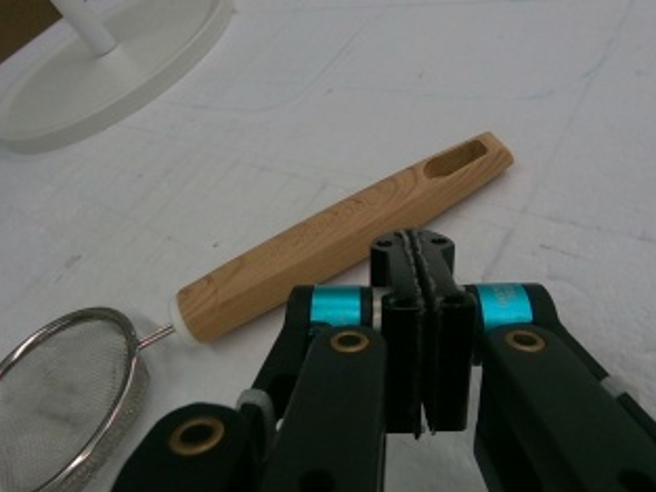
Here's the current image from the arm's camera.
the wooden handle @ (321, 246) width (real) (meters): 0.019
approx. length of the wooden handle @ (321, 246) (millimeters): 119
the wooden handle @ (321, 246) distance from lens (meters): 0.144
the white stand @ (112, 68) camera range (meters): 0.332
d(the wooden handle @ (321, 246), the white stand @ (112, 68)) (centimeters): 28.6
